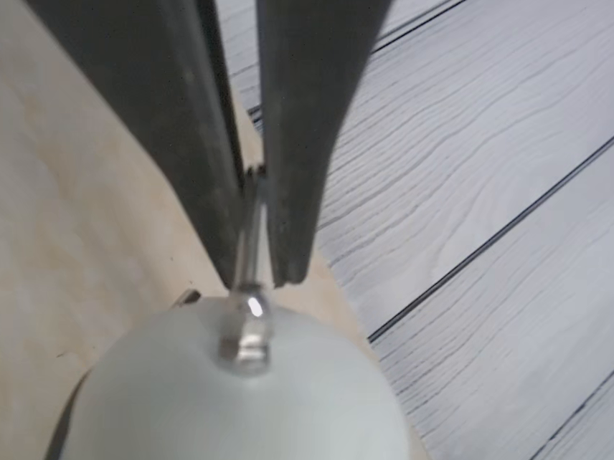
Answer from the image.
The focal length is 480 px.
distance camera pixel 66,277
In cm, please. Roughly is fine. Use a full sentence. The depth of pixel 66,277 is 19cm.
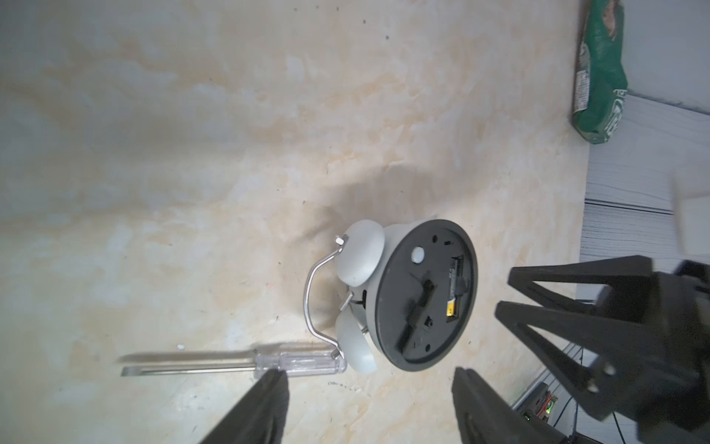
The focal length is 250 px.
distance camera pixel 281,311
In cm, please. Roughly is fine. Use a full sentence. The depth of pixel 281,311 is 18cm.
